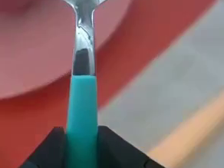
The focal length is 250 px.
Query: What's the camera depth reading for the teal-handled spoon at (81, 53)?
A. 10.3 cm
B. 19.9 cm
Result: A
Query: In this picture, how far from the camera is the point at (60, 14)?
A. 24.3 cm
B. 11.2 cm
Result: A
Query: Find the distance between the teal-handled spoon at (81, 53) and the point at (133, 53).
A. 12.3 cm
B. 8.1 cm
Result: A
